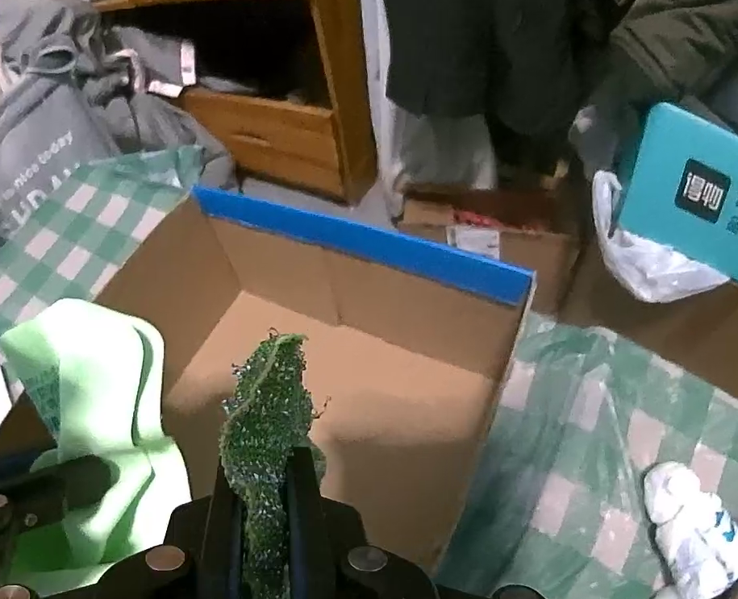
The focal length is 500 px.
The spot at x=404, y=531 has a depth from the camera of 27.3 centimeters.
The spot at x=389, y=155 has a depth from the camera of 73.2 centimeters.
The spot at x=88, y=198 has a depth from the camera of 48.1 centimeters.
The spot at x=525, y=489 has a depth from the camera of 27.2 centimeters.
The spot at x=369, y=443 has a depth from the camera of 31.0 centimeters.
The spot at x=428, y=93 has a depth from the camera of 51.7 centimeters.
